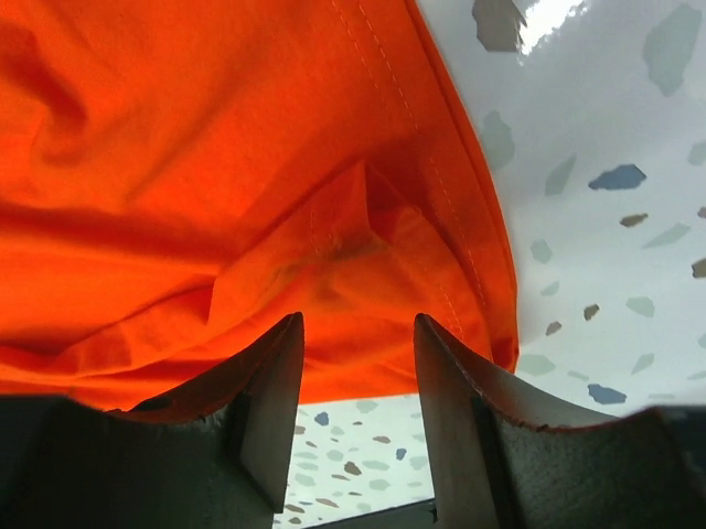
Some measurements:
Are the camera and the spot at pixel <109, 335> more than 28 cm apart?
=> no
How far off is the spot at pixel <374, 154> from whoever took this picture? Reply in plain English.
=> Along the camera's viewing axis, the spot at pixel <374, 154> is 14.2 cm out.
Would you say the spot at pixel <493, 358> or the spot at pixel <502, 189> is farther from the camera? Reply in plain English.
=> For the spot at pixel <493, 358> versus the spot at pixel <502, 189>, the deeper object is the spot at pixel <493, 358>.
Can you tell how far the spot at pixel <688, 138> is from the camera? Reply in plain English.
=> The scene depth at the spot at pixel <688, 138> is 12.4 cm.
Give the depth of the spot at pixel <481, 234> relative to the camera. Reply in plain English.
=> Relative to the camera, the spot at pixel <481, 234> sits at a depth of 15.2 cm.
